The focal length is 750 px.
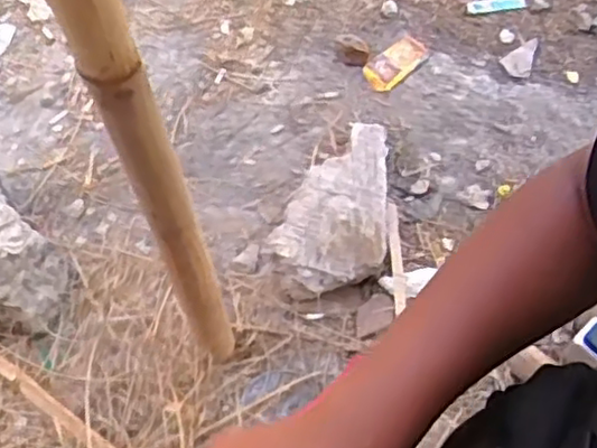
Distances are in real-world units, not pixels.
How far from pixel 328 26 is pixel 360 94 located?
166 mm

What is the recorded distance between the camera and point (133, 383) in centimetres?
88.2

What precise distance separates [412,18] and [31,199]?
0.65 metres

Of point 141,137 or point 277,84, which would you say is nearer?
point 141,137

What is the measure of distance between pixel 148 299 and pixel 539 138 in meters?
0.57

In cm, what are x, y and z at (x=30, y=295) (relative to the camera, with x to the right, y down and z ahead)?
(-32.5, 8.6, 93.3)

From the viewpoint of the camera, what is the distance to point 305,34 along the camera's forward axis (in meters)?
1.21

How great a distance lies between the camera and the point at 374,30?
1.20m

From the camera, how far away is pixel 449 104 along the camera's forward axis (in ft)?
3.54

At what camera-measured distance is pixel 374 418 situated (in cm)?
39.8

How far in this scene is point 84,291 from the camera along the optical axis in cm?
97.6

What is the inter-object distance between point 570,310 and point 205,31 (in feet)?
3.10

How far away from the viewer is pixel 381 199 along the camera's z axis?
3.107ft

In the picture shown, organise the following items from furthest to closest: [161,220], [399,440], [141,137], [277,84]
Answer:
1. [277,84]
2. [161,220]
3. [141,137]
4. [399,440]

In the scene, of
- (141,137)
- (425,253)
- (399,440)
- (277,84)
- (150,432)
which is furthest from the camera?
(277,84)

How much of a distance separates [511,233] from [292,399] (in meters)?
0.48

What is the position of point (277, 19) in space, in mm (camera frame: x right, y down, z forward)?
(-35, -337, 1230)

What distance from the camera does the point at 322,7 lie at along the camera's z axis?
1247 mm

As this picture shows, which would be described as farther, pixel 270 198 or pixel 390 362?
pixel 270 198

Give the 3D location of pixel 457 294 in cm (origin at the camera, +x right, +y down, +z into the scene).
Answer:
(9.0, 3.9, 41.7)

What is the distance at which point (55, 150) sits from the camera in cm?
114.5

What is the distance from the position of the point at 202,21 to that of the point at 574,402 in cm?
100.1

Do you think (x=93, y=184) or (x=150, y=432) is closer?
(x=150, y=432)
